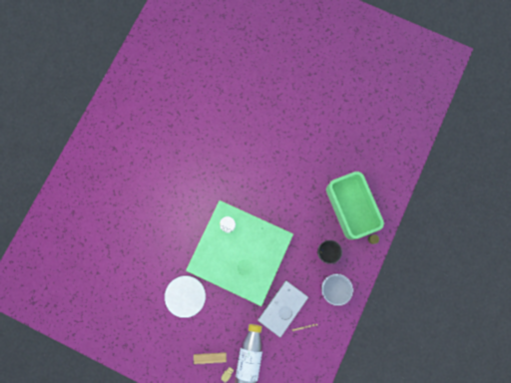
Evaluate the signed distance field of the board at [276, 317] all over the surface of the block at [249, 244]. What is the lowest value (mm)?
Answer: 14
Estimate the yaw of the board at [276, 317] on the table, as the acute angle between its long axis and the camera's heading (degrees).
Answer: 37
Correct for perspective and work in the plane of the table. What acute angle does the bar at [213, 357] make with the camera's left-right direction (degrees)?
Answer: 3
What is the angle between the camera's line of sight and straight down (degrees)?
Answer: 9
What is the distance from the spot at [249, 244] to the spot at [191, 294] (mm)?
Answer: 185
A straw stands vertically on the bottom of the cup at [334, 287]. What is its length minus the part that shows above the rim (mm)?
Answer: 45
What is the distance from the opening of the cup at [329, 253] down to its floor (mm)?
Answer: 50
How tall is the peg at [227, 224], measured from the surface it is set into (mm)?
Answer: 35
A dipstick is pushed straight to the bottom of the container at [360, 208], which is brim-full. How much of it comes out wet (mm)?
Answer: 43
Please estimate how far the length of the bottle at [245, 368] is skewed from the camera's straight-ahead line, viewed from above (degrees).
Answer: 11
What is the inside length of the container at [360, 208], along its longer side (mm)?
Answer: 137
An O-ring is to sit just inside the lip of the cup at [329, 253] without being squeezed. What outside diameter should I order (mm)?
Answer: 54
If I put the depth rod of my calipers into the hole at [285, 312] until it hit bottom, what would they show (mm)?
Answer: 14
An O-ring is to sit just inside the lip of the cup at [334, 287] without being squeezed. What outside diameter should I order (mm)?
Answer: 68
